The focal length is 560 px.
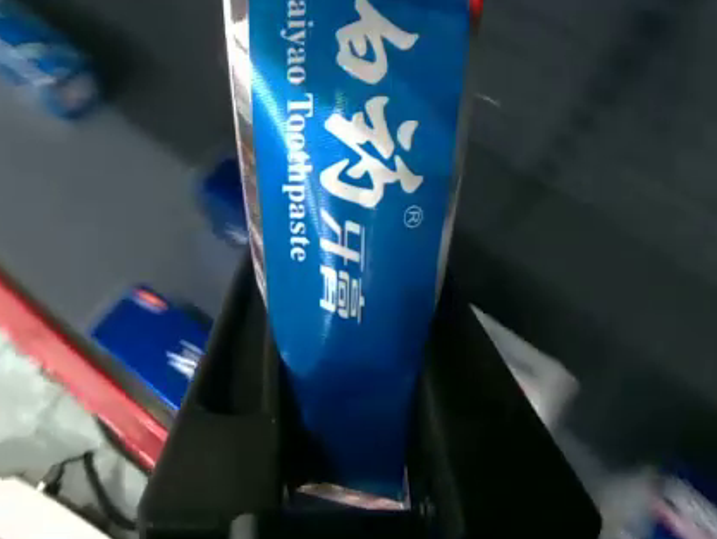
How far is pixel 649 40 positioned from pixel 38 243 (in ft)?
1.305

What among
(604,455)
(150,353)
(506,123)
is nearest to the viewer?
(150,353)

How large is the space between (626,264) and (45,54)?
1.434 feet

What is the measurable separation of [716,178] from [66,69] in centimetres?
43.5

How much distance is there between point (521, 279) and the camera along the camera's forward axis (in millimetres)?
408

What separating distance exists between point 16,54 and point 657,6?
1.343 ft

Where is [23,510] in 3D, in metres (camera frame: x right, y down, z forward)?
(-0.560, 0.403, 0.885)

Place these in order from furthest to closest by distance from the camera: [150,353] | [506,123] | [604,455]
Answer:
[506,123] > [604,455] > [150,353]

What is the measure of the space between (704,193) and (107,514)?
1.091m

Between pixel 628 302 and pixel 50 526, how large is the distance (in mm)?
921

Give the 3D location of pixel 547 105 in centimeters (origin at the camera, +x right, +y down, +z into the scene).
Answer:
(12.9, -11.3, 41.4)

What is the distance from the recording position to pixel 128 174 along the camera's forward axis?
0.394m

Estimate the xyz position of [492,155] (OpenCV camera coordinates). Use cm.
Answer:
(10.2, -8.8, 45.9)

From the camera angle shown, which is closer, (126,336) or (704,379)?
(126,336)

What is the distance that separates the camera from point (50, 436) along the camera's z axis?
3.809 ft

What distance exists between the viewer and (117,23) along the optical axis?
1.540 ft

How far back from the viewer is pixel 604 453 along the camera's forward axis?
1.149ft

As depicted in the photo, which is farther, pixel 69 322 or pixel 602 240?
pixel 602 240

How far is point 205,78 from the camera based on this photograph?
451 millimetres

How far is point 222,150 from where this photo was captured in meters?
0.415

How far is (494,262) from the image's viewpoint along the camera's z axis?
41.3 centimetres

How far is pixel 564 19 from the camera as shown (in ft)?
1.208
